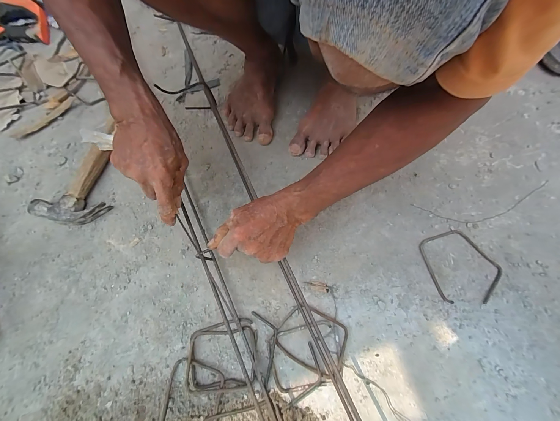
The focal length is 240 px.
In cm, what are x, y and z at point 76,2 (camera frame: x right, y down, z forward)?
(-21.2, -21.7, 24.7)

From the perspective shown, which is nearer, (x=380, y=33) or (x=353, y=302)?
(x=380, y=33)

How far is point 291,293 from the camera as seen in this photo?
372 millimetres

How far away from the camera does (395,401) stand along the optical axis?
1.066 feet

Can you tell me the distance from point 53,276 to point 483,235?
712 mm

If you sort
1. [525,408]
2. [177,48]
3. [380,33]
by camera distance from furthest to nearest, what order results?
[177,48], [525,408], [380,33]

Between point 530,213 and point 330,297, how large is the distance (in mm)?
365

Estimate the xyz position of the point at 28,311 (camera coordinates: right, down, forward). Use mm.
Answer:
(-400, 160, 378)

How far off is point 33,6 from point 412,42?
93.9 centimetres

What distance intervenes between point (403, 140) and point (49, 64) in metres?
0.718

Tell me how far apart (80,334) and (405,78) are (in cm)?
51.9

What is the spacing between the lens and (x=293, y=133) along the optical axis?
47.4cm

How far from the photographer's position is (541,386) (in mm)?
325

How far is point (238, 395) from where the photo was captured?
32.9 centimetres

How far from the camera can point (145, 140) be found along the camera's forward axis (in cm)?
28.0

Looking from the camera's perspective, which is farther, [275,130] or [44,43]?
[44,43]

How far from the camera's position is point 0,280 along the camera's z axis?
393mm

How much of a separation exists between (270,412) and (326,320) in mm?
138

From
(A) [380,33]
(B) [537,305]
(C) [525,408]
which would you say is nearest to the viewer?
(A) [380,33]

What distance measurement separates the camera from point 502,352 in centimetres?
33.9

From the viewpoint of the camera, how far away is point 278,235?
1.015 ft

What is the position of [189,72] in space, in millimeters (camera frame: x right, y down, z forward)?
(-207, -313, 540)
